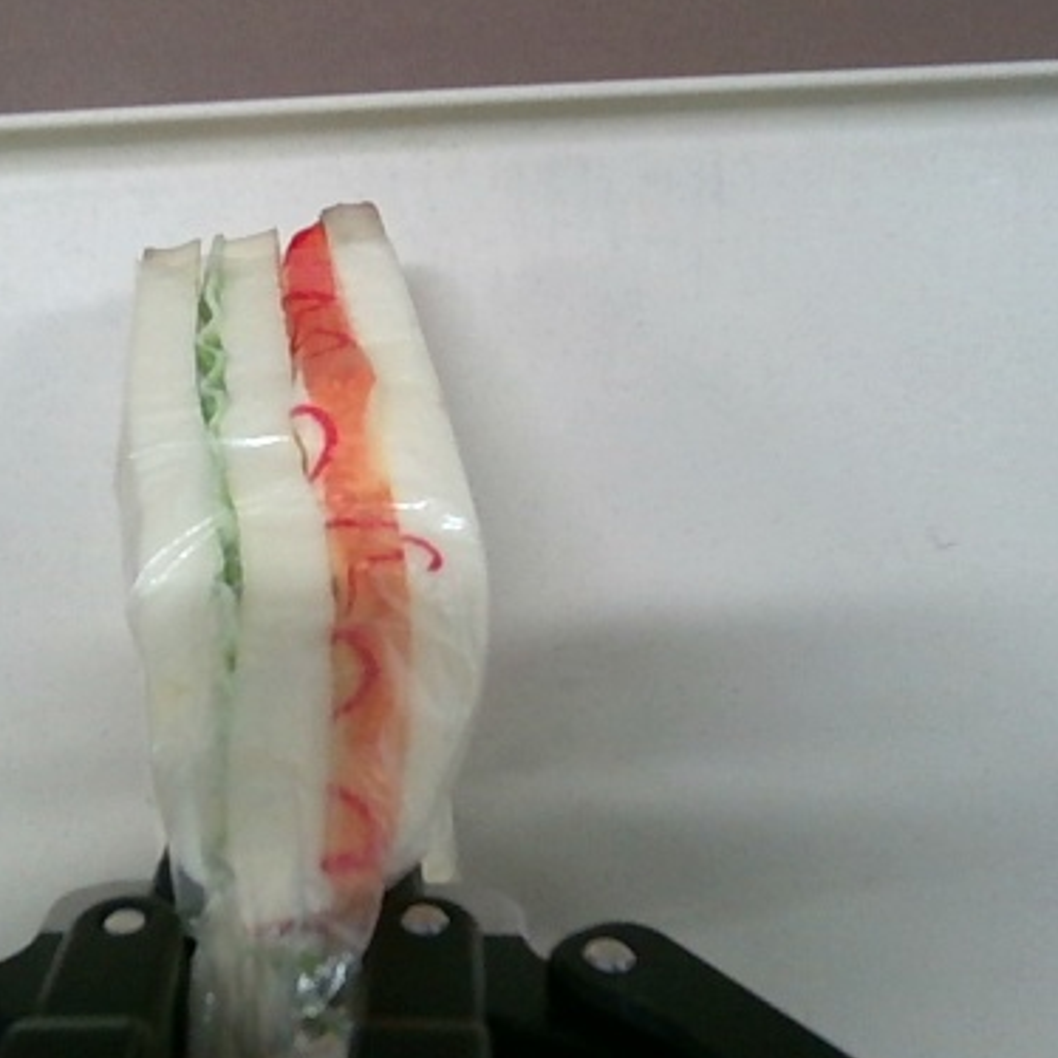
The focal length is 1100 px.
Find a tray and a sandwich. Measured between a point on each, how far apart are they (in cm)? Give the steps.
Tray: pixel (895, 496), depth ≈ 25.8 cm
Sandwich: pixel (298, 586), depth ≈ 13.2 cm
Gap in the image plane ≈ 13.1 cm
Depth gap = 25.8 − 13.2 = 12.6 cm
Distance = √(gap in the image plane² + depth gap²) = √(13.1² + 12.6²) = 18.2 cm
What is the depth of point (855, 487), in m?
0.257
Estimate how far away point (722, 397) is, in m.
0.255
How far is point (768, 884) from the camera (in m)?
0.256
